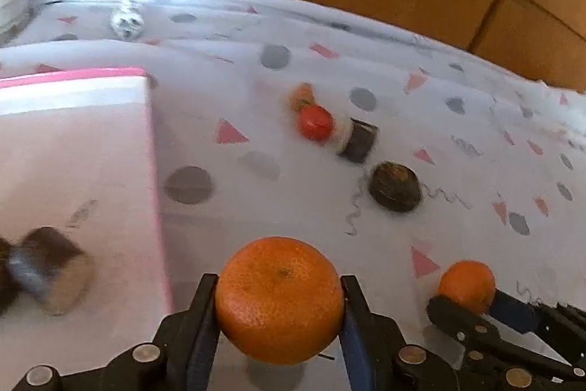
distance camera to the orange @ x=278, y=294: 3.9 in
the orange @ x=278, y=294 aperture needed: 1.5 in
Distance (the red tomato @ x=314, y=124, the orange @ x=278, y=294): 8.0 in
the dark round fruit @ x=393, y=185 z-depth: 10.0 in
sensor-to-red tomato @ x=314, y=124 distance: 11.2 in
